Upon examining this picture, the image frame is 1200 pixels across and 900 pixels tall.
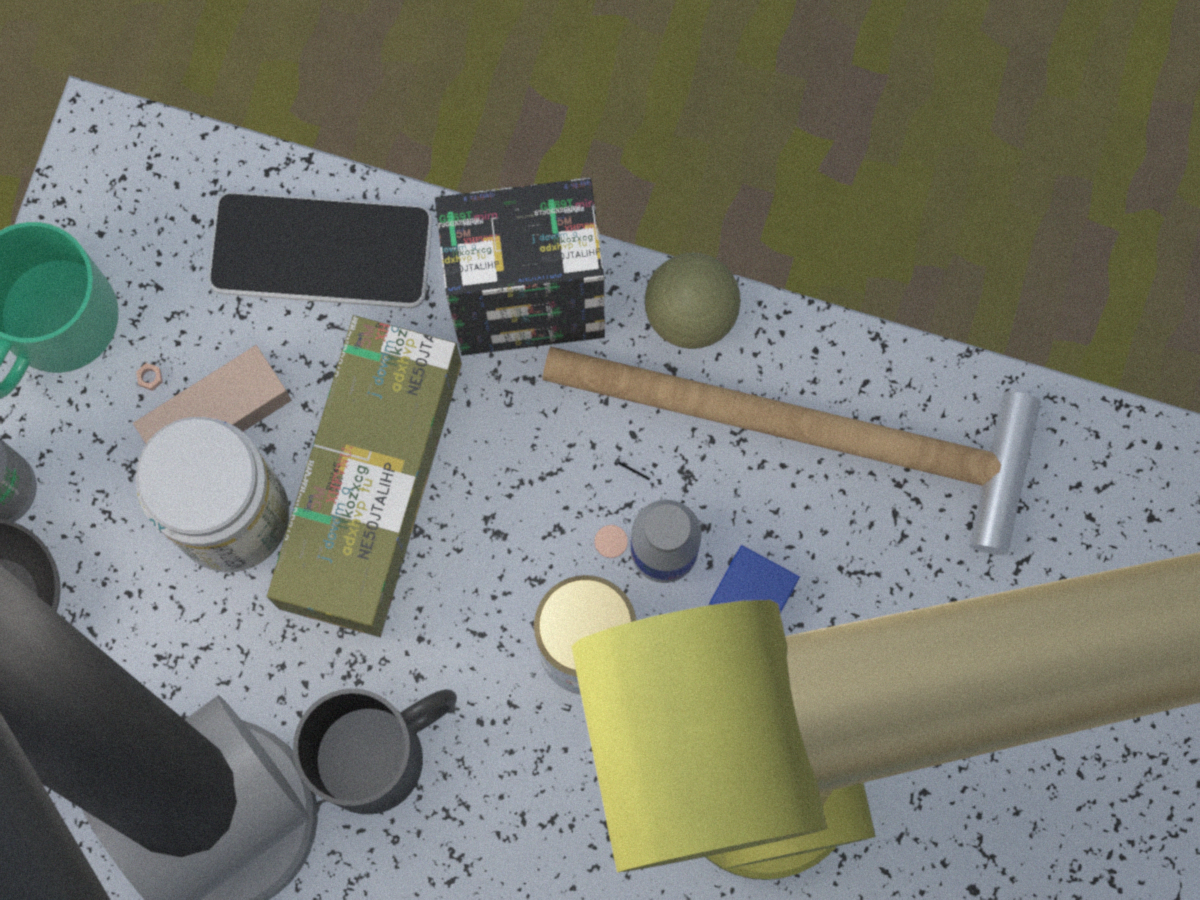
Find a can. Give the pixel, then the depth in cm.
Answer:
[575,620], 156.8 cm

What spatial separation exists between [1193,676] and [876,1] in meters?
1.50

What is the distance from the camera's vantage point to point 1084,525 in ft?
5.58

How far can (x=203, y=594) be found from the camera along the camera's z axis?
169.6cm

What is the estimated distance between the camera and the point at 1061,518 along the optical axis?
1703 millimetres

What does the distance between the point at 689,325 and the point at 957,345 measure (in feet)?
0.65

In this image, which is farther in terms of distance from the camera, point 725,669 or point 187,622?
point 187,622

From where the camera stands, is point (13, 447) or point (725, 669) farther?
point (13, 447)

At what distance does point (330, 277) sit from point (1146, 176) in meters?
1.09

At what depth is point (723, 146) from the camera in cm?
252.0

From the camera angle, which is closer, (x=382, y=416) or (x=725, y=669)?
(x=725, y=669)

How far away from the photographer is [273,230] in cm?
173.8

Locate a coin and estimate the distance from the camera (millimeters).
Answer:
[611, 541], 1699 millimeters

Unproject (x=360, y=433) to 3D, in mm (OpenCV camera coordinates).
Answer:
(-161, -11, 1651)

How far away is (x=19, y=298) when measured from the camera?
1.73m

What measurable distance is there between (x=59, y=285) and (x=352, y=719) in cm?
37.3

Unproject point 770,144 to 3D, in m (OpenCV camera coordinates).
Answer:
(0.175, -0.313, 2.520)

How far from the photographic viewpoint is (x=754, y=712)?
1.05 meters

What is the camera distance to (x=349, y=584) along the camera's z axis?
5.351 feet
